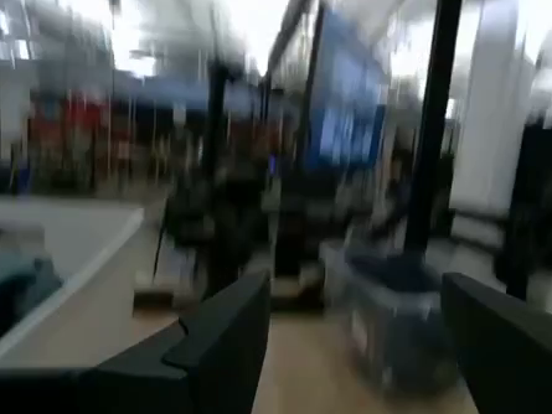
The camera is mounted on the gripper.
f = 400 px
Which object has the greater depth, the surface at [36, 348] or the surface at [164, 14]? surface at [164, 14]
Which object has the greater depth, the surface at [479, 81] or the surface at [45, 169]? surface at [45, 169]
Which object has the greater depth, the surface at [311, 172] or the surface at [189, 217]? surface at [311, 172]
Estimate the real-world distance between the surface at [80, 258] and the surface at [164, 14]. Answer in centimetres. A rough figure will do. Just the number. 427
